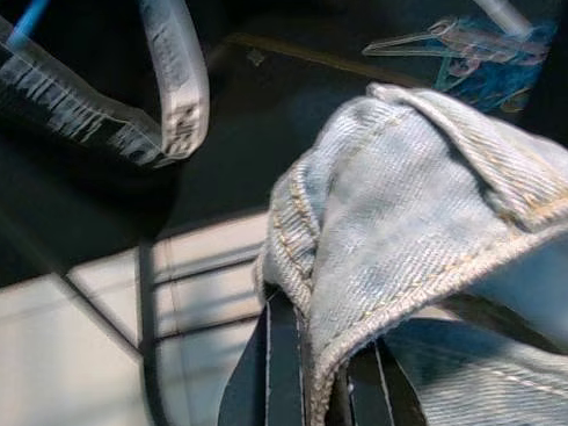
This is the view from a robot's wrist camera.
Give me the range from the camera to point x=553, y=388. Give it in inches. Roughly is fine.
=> 4in.
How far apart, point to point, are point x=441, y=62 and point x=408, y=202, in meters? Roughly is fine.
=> 1.32m
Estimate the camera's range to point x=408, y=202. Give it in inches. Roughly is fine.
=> About 4in from the camera.
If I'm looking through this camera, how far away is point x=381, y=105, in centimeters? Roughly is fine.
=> Maybe 11cm.
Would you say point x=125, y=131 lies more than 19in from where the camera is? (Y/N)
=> N.
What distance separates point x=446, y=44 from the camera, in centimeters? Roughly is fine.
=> 132cm.
